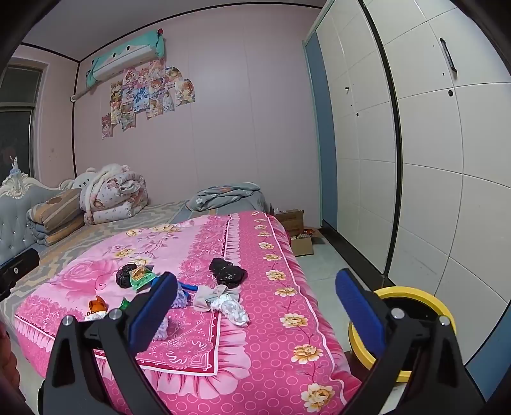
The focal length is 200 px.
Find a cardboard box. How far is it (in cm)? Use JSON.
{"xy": [291, 219], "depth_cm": 170.7}
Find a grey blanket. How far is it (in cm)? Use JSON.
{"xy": [211, 198], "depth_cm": 141.1}
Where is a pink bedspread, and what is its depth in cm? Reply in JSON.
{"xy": [286, 363], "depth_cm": 22.8}
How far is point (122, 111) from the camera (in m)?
1.575
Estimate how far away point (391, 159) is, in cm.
78.5
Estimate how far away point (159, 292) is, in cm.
8.3
